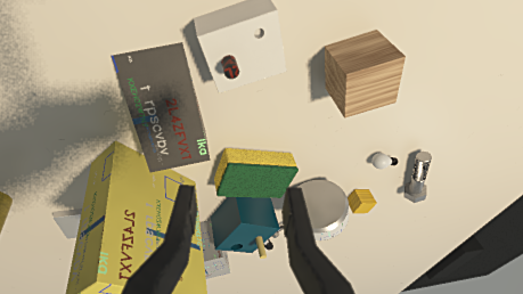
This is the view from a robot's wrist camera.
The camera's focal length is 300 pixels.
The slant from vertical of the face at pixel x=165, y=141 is 67 degrees.
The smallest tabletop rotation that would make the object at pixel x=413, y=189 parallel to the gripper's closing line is 71 degrees.
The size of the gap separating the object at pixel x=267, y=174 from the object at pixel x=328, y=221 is 0.9 in.
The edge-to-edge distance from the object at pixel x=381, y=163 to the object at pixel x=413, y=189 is 1.2 in.
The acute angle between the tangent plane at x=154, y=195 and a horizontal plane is 90 degrees.
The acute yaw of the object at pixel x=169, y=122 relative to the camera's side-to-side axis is 87 degrees.
